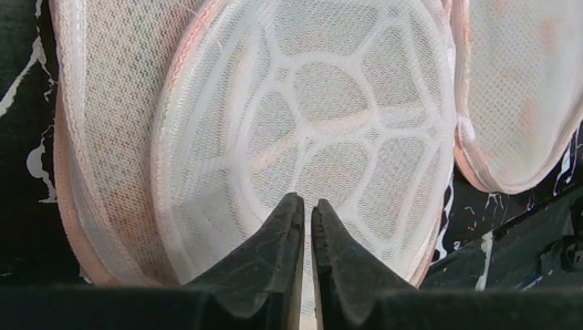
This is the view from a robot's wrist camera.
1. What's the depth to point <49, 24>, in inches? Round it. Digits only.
5
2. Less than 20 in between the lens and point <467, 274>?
Yes
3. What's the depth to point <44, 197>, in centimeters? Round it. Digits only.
15
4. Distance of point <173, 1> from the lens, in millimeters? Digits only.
137
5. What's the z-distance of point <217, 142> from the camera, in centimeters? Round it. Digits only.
16
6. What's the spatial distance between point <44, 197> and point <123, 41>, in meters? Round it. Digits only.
0.05
